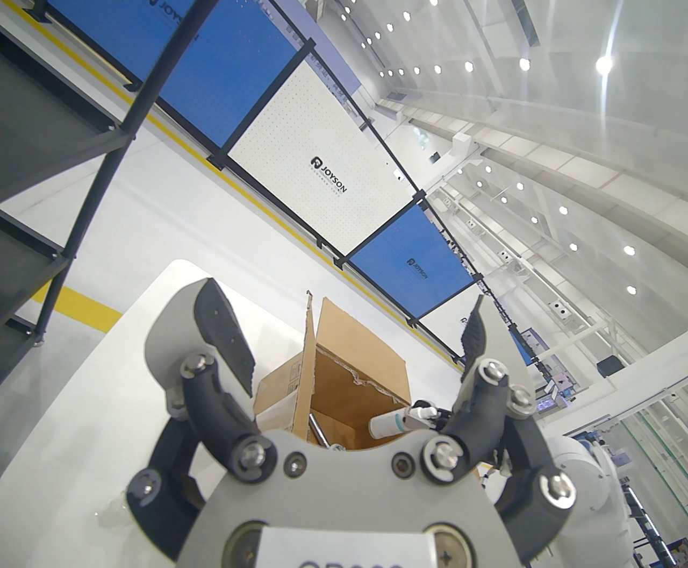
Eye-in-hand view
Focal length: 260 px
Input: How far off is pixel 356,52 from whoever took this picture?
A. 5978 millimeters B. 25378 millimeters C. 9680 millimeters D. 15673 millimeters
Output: A
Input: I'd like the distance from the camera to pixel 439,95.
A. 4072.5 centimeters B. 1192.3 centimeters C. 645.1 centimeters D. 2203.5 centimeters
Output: C
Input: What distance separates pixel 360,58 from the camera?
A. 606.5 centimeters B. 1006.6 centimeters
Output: A
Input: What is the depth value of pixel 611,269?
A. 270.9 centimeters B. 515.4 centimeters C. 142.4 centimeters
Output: B
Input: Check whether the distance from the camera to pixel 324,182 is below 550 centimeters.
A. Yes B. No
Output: A
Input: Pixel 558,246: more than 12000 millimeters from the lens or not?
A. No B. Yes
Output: A
